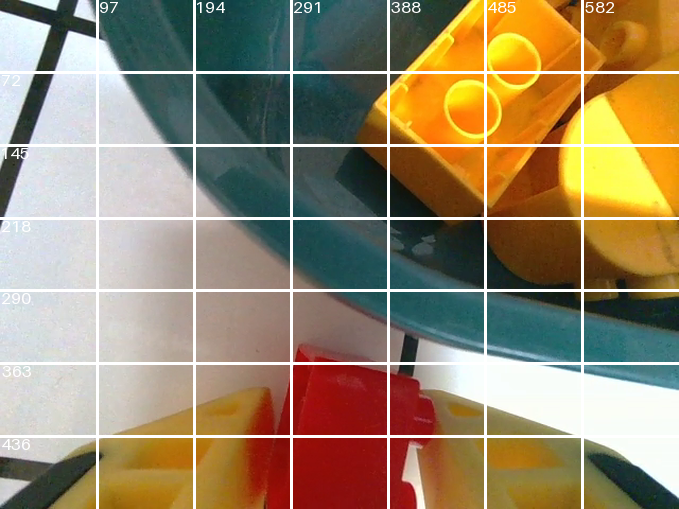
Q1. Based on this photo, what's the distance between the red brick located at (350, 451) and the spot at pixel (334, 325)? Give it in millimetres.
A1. 35 millimetres

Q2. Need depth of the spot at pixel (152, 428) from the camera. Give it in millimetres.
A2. 72 millimetres

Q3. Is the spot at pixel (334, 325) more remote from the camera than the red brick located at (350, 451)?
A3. yep

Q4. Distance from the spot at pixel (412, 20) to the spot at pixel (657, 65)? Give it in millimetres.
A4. 58 millimetres

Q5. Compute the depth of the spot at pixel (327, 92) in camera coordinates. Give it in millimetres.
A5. 102 millimetres

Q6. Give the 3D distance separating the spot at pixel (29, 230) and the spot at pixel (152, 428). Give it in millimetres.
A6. 56 millimetres

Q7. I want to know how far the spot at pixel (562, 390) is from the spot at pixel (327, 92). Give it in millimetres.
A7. 98 millimetres

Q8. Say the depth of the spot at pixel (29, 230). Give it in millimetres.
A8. 93 millimetres

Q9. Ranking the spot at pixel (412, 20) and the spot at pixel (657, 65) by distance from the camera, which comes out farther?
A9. the spot at pixel (412, 20)

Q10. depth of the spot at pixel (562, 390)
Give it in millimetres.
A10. 110 millimetres

